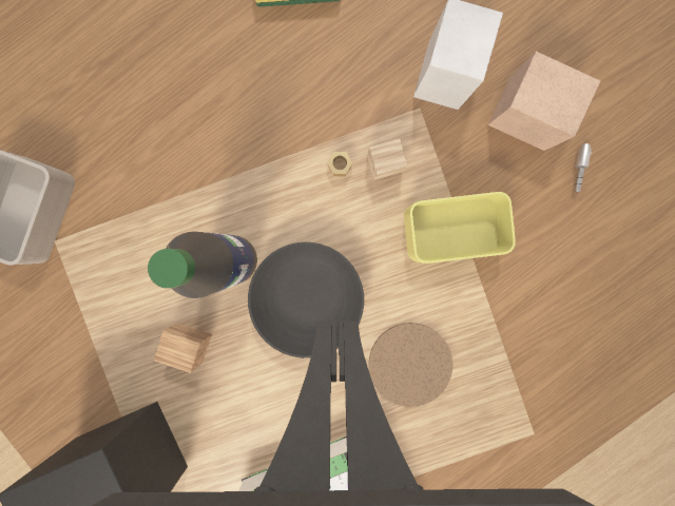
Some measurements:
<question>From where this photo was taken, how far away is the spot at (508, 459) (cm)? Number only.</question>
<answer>38.6</answer>
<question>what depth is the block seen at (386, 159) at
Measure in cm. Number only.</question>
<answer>34.4</answer>
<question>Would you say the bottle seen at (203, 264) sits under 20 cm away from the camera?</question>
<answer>Nope.</answer>
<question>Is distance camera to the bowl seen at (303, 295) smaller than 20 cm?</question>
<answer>Nope.</answer>
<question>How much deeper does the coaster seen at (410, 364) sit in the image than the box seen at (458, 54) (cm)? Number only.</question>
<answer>6.9</answer>
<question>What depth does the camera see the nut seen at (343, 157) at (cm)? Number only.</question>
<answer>36.6</answer>
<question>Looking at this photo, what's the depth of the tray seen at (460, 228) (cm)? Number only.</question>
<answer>37.4</answer>
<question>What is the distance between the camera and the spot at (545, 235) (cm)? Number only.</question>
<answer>37.9</answer>
